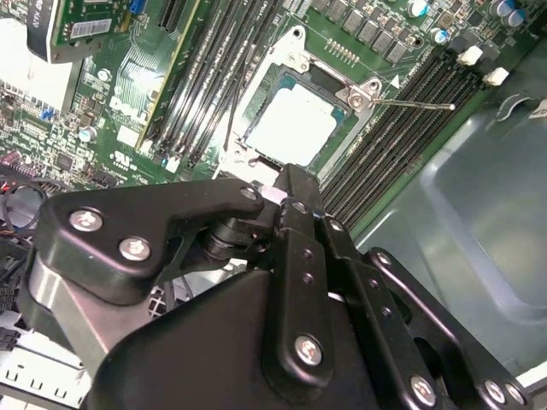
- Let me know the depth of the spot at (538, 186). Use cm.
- 15.5 centimeters
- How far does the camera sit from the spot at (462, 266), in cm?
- 16.8 centimeters
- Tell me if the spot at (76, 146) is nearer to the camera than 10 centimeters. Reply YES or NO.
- NO
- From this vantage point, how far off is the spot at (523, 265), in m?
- 0.143 meters
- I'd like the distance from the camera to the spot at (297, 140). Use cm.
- 22.4 centimeters
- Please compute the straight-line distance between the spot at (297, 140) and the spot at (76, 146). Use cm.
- 16.2 centimeters
